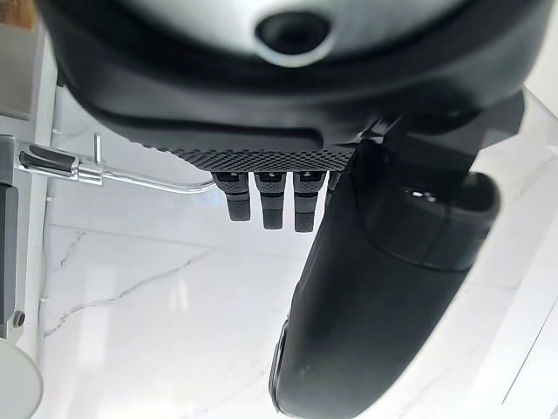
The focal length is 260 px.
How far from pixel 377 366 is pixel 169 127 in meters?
0.086

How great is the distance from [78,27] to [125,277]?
2.139ft

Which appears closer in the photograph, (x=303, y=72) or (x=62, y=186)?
(x=303, y=72)

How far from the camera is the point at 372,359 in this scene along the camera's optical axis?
0.250 ft

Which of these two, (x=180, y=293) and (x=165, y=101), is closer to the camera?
(x=165, y=101)

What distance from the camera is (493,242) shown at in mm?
814

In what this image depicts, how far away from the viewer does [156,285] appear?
62.0 cm

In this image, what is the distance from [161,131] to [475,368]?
130.9 centimetres

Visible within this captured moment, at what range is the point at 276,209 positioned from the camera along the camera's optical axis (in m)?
0.188

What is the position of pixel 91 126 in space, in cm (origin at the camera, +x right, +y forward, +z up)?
(-37.0, 48.5, 17.4)

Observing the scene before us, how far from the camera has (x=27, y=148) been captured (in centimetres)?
35.5

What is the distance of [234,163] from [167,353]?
2.447 ft

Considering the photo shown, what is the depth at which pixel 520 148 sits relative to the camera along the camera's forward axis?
0.752 m

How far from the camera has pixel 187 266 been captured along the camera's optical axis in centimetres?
64.0

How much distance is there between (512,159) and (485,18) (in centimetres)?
93.4

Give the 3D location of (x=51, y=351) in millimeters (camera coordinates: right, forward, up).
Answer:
(-519, 561, -281)

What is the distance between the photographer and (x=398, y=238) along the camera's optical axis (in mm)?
61

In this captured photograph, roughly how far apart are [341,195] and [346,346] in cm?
4.4

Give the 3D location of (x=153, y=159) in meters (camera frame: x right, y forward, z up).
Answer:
(-0.285, 0.544, 0.126)

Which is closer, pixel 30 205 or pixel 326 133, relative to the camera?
pixel 326 133

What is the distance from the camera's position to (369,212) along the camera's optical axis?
63 millimetres

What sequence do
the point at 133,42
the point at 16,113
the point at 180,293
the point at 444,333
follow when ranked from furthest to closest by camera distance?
the point at 444,333 → the point at 180,293 → the point at 16,113 → the point at 133,42

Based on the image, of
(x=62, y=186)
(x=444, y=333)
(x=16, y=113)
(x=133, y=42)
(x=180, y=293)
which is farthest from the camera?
(x=444, y=333)
